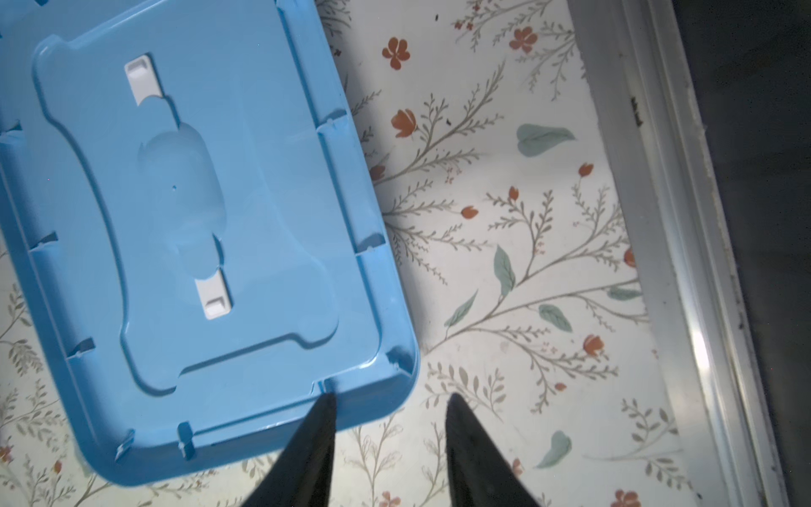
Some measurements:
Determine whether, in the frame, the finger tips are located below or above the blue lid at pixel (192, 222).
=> below
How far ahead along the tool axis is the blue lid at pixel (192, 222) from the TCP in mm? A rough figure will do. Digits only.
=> 114
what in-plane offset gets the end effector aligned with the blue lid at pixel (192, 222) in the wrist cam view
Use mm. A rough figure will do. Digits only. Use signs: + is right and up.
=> -128, 17
